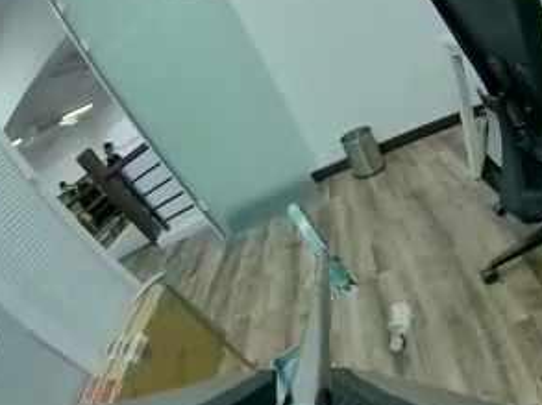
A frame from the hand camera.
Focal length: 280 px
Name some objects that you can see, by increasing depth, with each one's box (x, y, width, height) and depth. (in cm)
- white bottle: [388, 301, 25, 52], 103.1 cm
- metal trash can: [340, 126, 45, 52], 186.9 cm

